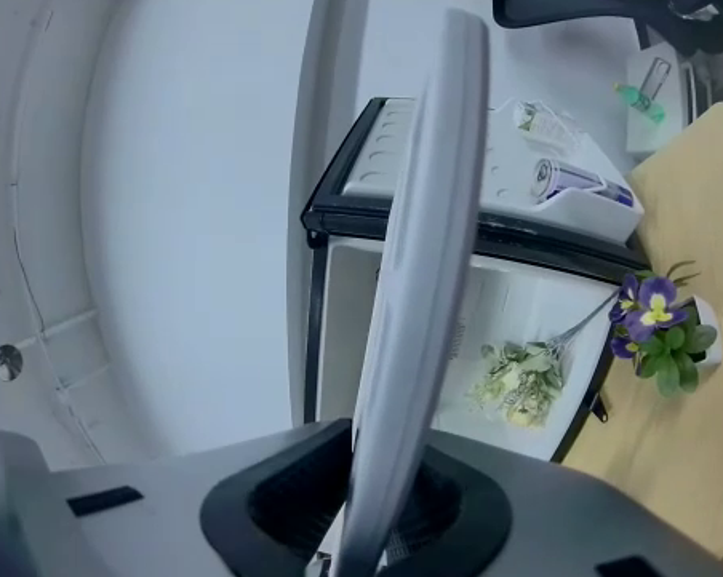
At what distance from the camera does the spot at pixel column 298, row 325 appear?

944 mm

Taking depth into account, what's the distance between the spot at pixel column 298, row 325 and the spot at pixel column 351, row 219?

755 mm

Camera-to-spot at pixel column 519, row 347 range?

465 mm

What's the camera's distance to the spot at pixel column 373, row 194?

265 mm

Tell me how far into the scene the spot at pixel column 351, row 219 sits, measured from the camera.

266 mm

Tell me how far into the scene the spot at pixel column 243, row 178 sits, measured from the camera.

755 mm

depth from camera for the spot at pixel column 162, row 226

867 mm

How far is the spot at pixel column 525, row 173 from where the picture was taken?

278 mm

